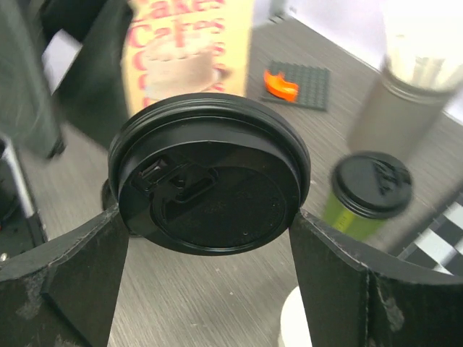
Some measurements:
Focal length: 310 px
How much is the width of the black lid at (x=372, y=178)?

about 8 cm

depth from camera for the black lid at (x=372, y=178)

about 35 cm

